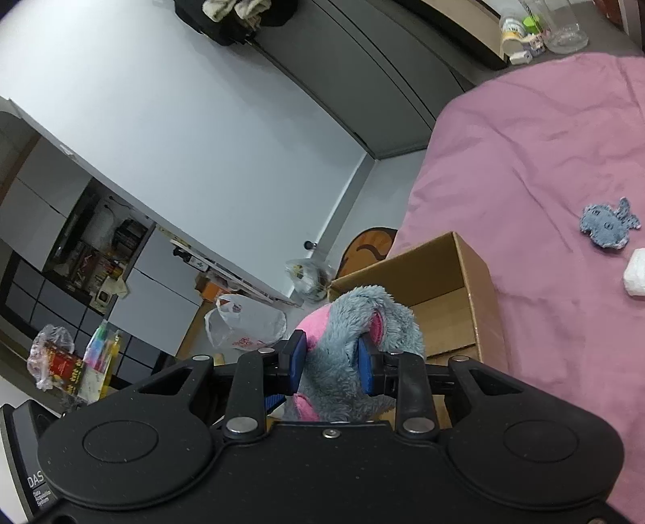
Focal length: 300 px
| how much farther the spot at pixel 298,278 is than the pink bedcover at 536,161 | 0.924 meters. |
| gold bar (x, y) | Not in this picture. |
| measured distance the spot at pixel 118,62 to the spot at pixel 430,272 | 1.385 meters. |
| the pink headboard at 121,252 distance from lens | No pink headboard in this image. |
